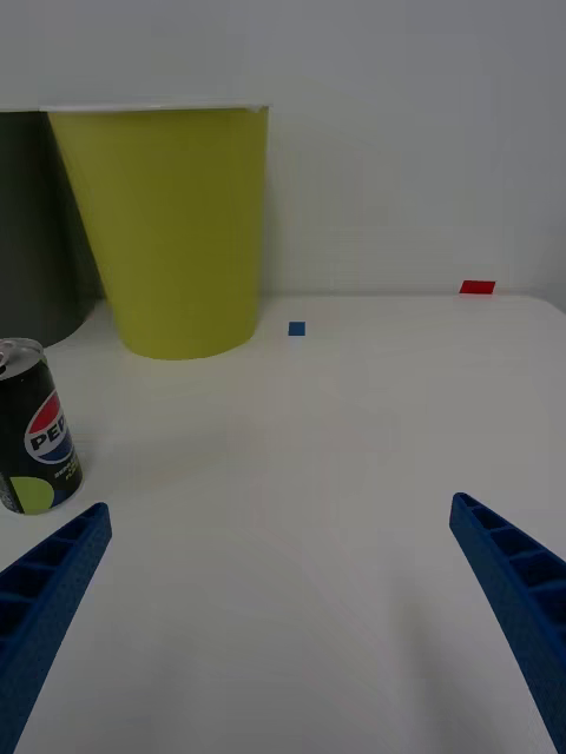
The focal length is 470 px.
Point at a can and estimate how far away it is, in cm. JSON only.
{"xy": [34, 431], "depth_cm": 27.3}
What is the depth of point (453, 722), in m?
0.198
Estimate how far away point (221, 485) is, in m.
0.324
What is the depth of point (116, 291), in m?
0.457
